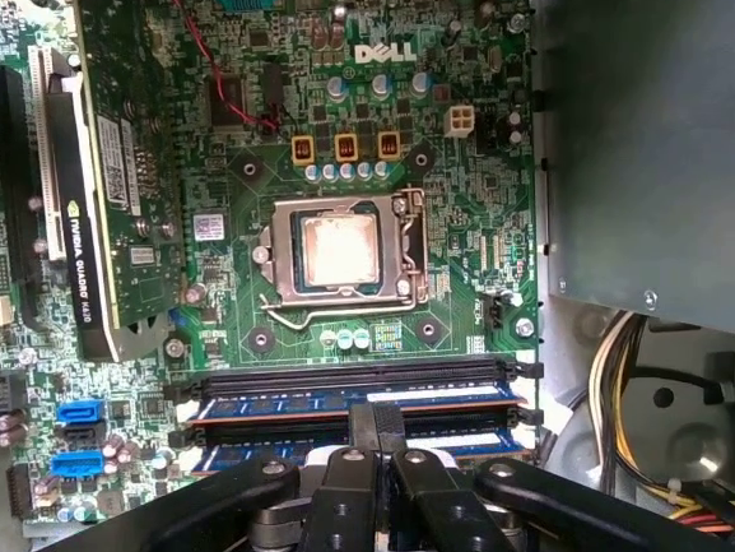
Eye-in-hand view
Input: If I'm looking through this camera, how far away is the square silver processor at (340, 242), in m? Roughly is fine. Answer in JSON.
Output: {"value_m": 0.22}
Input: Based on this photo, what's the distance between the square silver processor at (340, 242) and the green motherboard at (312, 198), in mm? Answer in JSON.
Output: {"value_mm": 23}
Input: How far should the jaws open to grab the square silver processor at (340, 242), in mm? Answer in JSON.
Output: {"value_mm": 33}
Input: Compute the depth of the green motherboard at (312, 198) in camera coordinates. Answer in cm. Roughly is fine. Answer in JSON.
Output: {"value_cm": 22}
